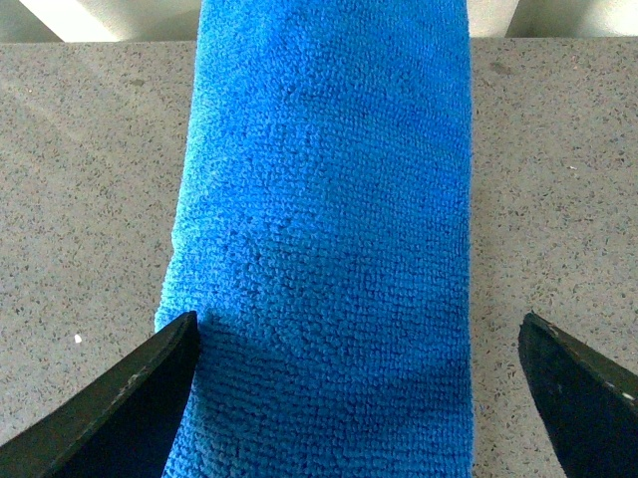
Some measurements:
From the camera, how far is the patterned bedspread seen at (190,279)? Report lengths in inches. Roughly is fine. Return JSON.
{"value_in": null}
